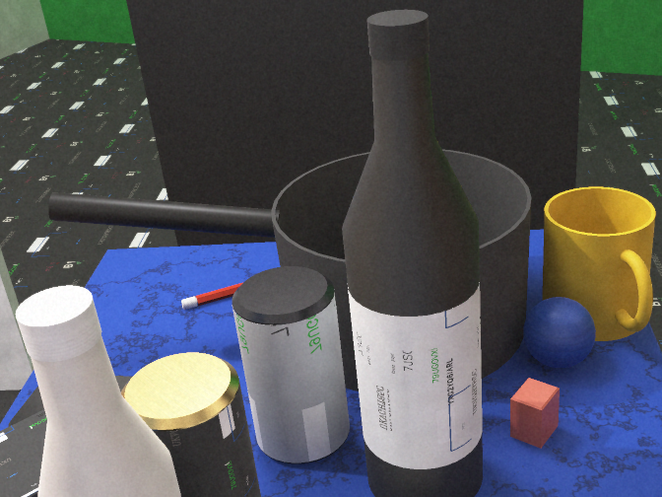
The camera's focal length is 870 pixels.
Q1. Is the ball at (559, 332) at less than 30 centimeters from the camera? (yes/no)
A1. no

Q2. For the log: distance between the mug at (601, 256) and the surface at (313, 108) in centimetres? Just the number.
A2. 51.0

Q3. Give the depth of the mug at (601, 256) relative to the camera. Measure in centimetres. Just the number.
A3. 64.0

